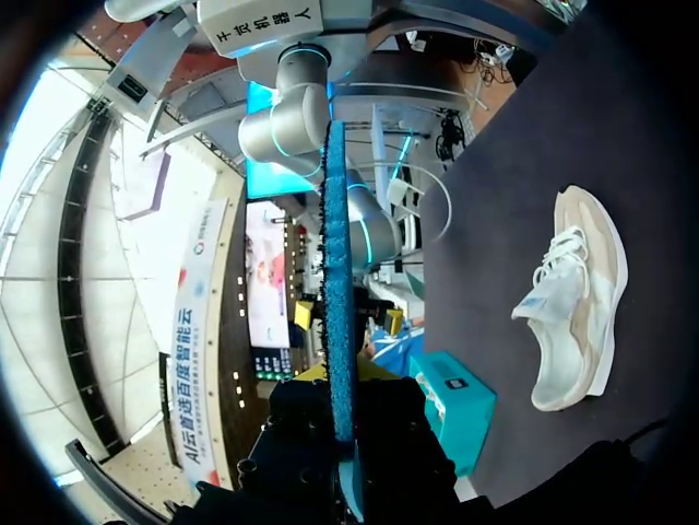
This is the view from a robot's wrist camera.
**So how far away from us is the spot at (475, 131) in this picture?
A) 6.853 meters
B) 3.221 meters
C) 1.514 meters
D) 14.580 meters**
C

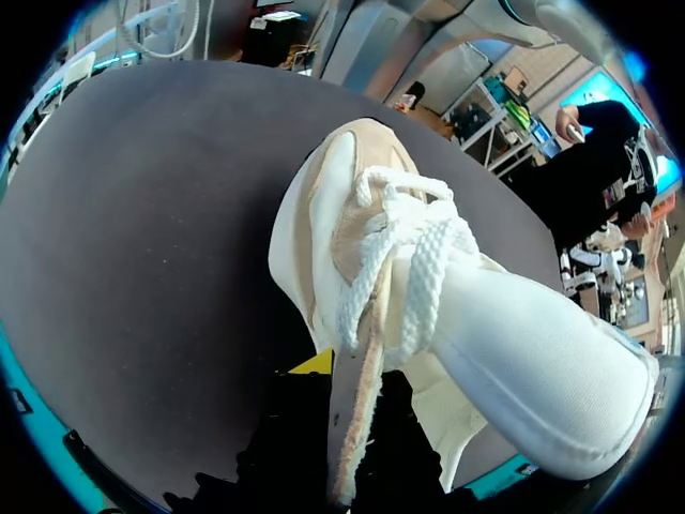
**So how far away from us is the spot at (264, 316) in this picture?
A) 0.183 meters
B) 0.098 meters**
A

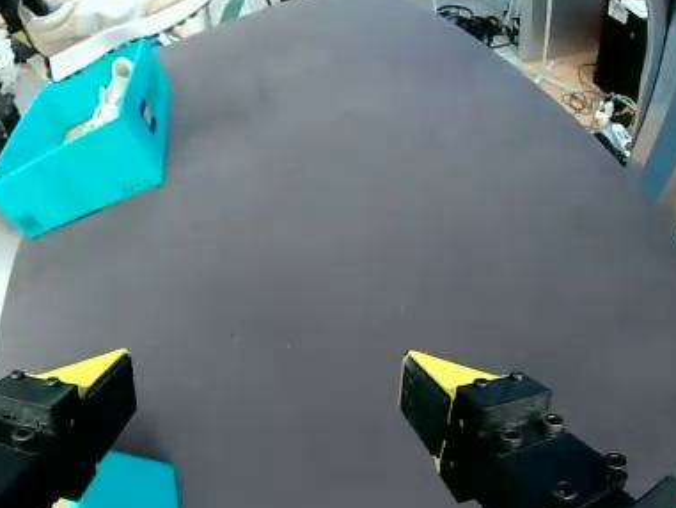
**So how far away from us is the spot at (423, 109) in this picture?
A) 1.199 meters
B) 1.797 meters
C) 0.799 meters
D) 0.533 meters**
D

